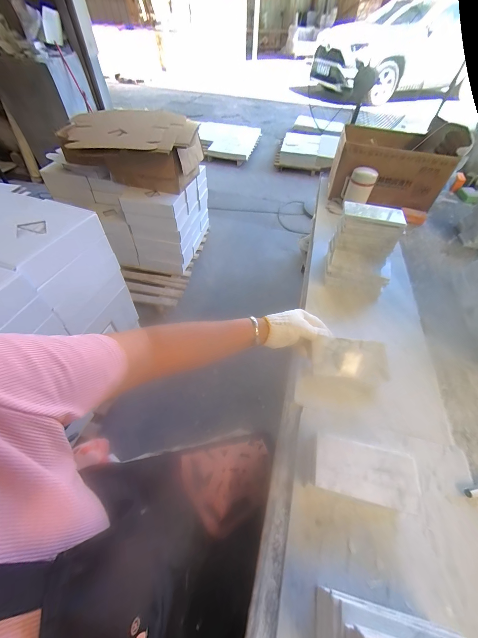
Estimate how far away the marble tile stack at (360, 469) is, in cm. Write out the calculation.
Edge pixels: (315, 459), (419, 487)
Actual span ≈ 17.4 cm
Apparent span = √((419 − 315)² + (487 − 459)²) = 108 px
Focal length ≈ 250 px
Depth = focal length × actual span ÷ apparent span = 250 × 17.4 ÷ 108 = 40.3 cm
